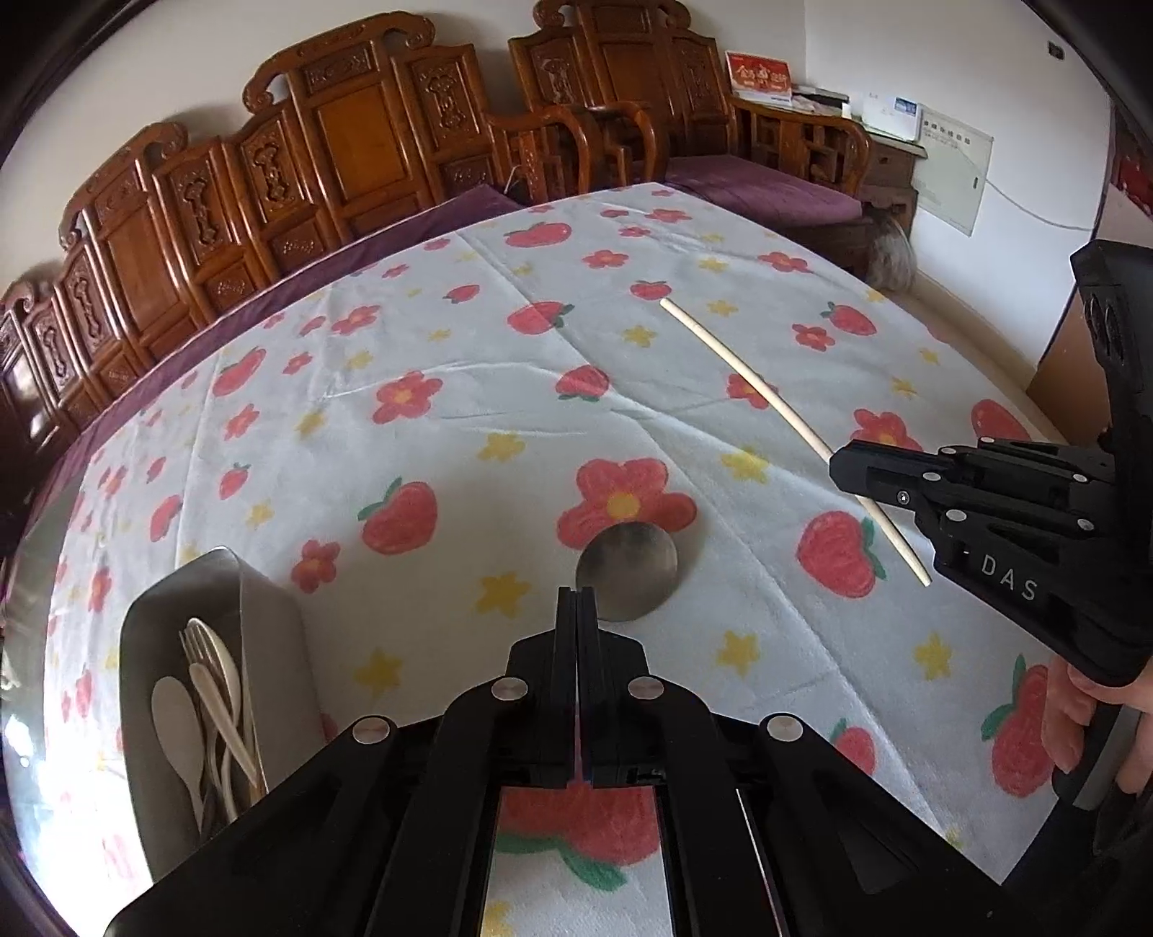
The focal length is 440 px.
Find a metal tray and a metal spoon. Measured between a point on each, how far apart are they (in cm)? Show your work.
Metal tray: pixel (254, 616), depth ≈ 15.8 cm
Metal spoon: pixel (626, 564), depth ≈ 20.7 cm
Gap across the image ≈ 17.3 cm
Depth gap = 20.7 - 15.8 = 4.9 cm
Straight-line distance = sqrt(gap across the image^2 + depth gap^2) = sqrt(17.3^2 + 4.9^2) = 18.0 cm
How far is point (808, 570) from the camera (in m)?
0.19
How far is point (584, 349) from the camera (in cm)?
30.9
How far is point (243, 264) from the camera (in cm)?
80.0
